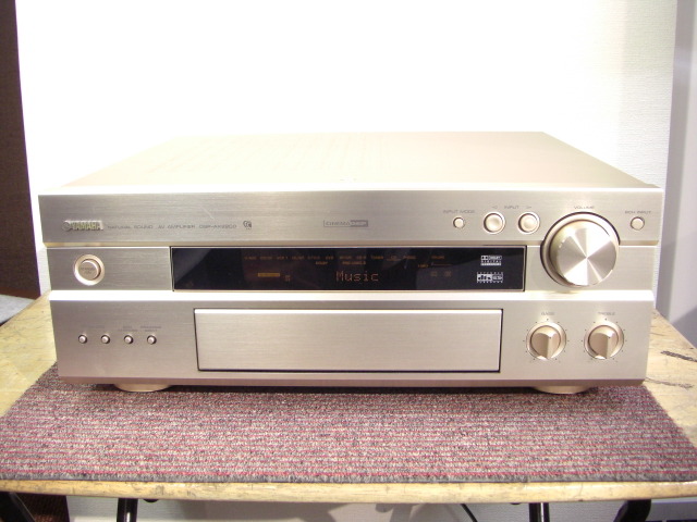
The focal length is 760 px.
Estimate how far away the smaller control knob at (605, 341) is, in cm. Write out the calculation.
Edges: (586, 341), (623, 341)
Actual size ≈ 2.6 cm
Size in pixels = 623 − 586 = 37 px
Depth = focal length × actual size / size in pixels = 760 × 2.6 / 37 = 53.4 cm
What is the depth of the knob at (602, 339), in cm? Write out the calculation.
Edges: (586, 341), (623, 341)
Actual size ≈ 2.6 cm
Size in pixels = 623 − 586 = 37 px
Depth = focal length × actual size / size in pixels = 760 × 2.6 / 37 = 53.4 cm
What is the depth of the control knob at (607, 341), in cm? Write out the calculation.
Edges: (586, 341), (623, 341)
Actual size ≈ 2.6 cm
Size in pixels = 623 − 586 = 37 px
Depth = focal length × actual size / size in pixels = 760 × 2.6 / 37 = 53.4 cm
